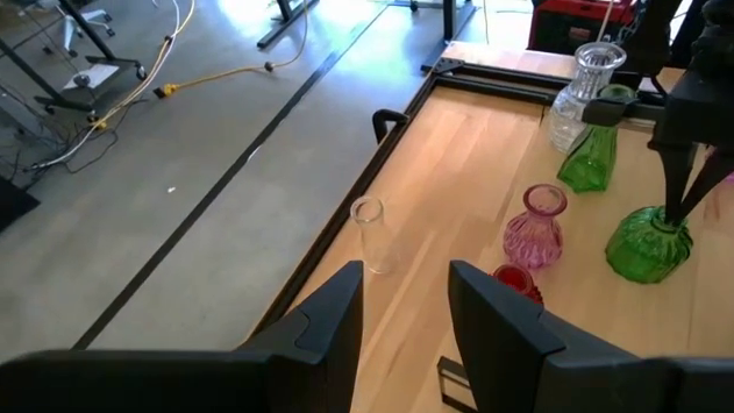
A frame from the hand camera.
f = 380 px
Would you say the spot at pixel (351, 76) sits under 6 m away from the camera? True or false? true
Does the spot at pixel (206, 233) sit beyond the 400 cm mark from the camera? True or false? false
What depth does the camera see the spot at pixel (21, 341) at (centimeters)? 172.3 cm
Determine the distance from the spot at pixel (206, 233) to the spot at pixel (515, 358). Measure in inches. 79.2 in
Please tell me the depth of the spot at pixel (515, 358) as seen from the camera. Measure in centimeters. 6.7 cm
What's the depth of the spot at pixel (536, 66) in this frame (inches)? 32.8 in
